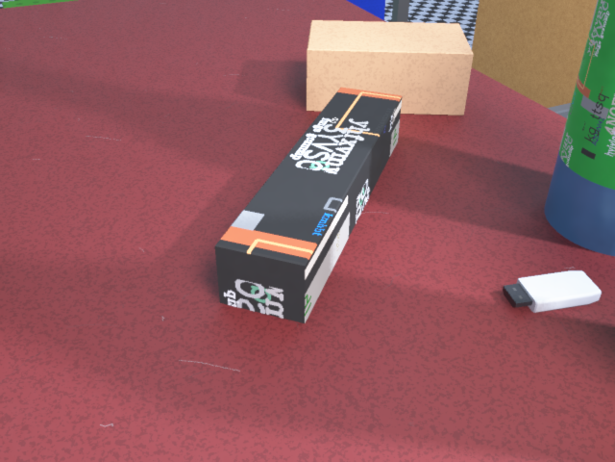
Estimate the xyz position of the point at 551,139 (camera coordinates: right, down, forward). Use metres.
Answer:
(0.179, -0.067, 0.474)

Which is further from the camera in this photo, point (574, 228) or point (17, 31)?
point (17, 31)

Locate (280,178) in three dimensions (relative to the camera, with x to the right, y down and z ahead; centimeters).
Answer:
(-1.5, -2.8, 35.1)

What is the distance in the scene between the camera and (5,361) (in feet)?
0.946

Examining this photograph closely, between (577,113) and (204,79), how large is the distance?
1.077 ft

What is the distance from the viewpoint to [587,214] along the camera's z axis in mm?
353

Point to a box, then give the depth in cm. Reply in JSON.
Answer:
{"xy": [307, 208], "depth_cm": 32.7}

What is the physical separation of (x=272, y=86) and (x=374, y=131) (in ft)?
0.590

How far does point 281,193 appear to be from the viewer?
33.8cm

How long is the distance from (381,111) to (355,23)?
0.471 feet

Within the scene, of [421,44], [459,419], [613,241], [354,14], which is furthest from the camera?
[354,14]

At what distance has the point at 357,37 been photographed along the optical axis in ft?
1.659

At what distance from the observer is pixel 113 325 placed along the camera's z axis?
0.308 m

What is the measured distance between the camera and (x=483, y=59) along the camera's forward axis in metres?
2.133

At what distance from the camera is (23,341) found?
0.299 meters

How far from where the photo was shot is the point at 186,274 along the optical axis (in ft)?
1.116

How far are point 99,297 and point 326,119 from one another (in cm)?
18.0
